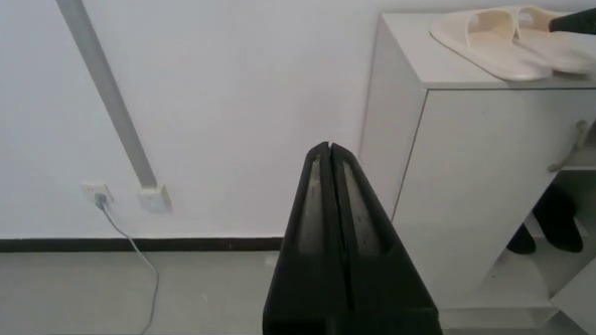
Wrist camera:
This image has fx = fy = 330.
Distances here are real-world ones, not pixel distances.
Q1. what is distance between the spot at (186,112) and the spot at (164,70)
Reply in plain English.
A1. About 10.9 cm, straight-line.

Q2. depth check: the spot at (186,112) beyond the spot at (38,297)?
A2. Nope.

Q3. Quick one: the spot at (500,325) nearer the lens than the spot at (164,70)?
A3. Nope.

